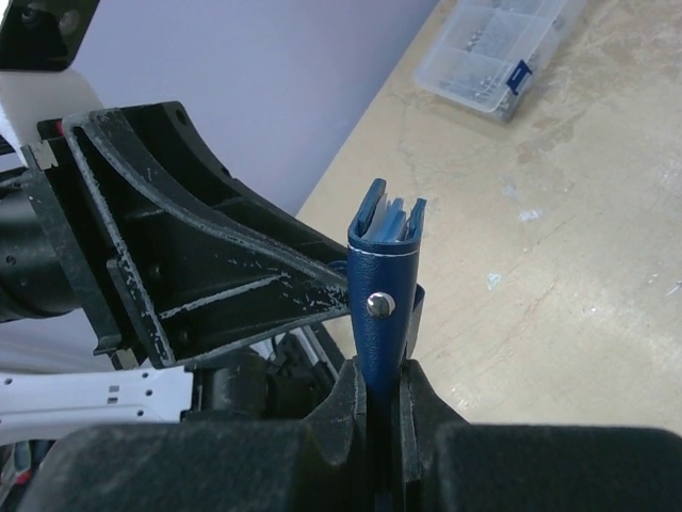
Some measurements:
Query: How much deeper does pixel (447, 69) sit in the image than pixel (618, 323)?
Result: Looks like 171 mm.
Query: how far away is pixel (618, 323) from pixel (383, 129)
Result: Around 395 mm, point to point.
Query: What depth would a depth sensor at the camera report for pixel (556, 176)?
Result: 411 mm from the camera.
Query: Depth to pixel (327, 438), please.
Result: It's roughly 77 mm from the lens.
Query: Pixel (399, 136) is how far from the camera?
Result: Somewhere near 592 mm.
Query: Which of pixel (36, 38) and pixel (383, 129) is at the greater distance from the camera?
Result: It would be pixel (383, 129).
